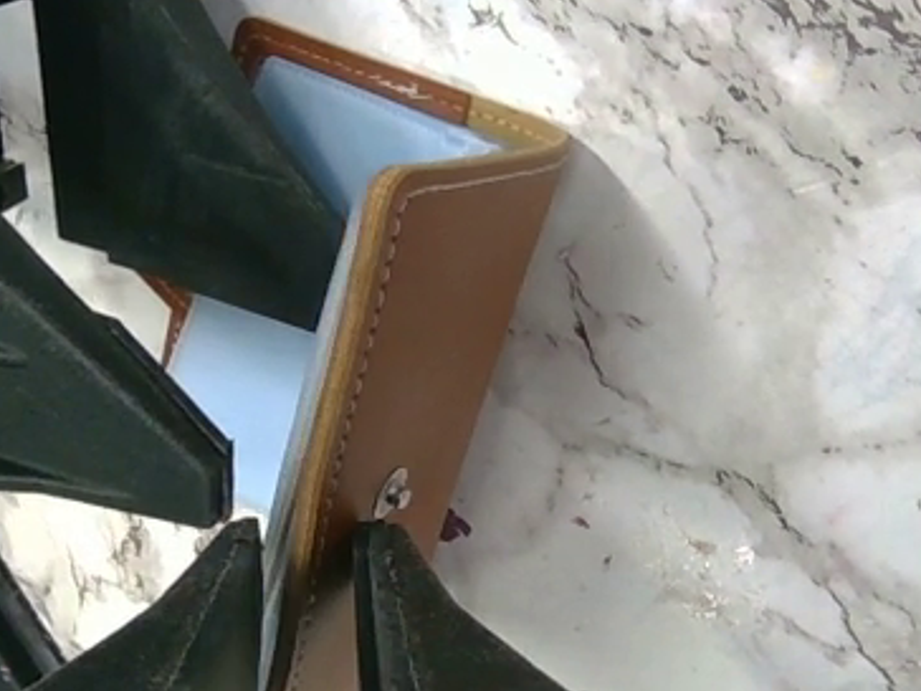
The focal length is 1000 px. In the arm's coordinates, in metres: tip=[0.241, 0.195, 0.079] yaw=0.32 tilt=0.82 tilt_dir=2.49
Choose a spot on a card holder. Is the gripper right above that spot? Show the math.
Card holder: at (350, 418)
Going straight down, the gripper lands at: (409, 493)
Gap right in the picture: about 0.008 m (measured parallel to the ground, though from here the point appears left of the landing spot)
Gap up in the picture: about 0.021 m
Picture right, in the arm's axes = (cos(yaw), sin(yaw)) = (cos(0.32), sin(0.32)) = (0.949, 0.315)
Picture up, in the arm's axes = (-sin(yaw), cos(yaw)) = (-0.315, 0.949)
Move = gap right * picture right + gap up * picture up = 0.008 * (0.949, 0.315) + 0.021 * (-0.315, 0.949) = (0.001, 0.022) m
New position = tip + move = (0.241, 0.195) + (0.001, 0.022) = (0.242, 0.217) m
Length of the move = sqrt(0.001^2 + 0.022^2) = 0.022 m
Lined up (within 0.02 m)? 0.022 >= 0.02, so no
